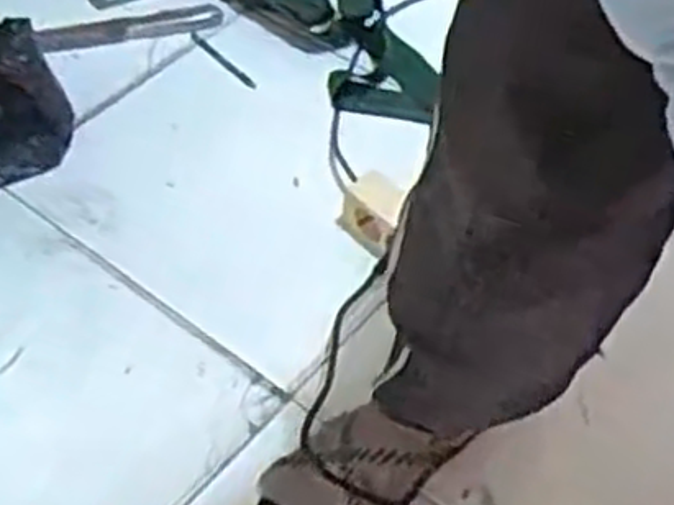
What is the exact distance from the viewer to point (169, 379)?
968 mm

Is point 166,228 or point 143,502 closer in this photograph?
point 143,502

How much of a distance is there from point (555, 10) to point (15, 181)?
0.634 m

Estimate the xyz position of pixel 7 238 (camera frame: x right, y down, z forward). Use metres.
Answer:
(-0.319, -0.013, 1.048)

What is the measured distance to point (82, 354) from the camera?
3.229 feet

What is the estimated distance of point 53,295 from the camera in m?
1.015

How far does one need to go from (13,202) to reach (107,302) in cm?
15.0

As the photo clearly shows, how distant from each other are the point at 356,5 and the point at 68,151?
36.3 centimetres

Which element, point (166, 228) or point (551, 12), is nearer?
point (551, 12)

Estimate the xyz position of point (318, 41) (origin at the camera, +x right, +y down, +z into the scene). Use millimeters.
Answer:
(-21, -244, 1253)

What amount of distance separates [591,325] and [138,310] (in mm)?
438

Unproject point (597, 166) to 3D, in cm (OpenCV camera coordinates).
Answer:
(16.7, -5.5, 70.1)

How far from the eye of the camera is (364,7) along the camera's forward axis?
1.225 m

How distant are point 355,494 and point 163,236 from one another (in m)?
0.368

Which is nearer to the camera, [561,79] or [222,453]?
[561,79]

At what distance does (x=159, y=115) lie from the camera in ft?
3.856

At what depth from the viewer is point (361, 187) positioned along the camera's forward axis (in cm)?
106.4

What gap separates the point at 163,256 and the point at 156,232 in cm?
2.6

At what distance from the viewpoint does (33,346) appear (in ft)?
3.221

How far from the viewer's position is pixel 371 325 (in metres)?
0.988

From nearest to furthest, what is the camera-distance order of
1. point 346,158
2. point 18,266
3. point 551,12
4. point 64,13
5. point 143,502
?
point 551,12 < point 143,502 < point 18,266 < point 346,158 < point 64,13

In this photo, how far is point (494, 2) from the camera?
0.617 m

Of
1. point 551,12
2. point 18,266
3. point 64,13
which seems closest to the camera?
point 551,12
